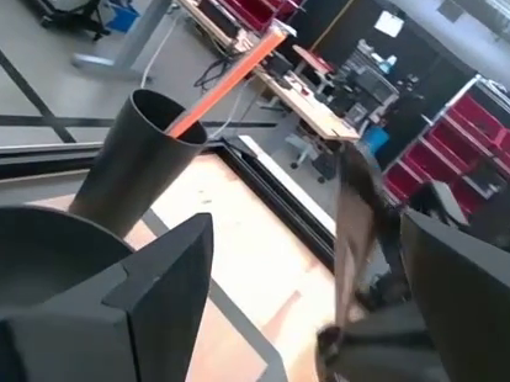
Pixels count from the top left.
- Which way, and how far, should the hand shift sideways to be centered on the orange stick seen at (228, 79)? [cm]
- 4 cm to the left.
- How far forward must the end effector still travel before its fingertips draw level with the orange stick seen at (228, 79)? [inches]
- Approximately 7 in.
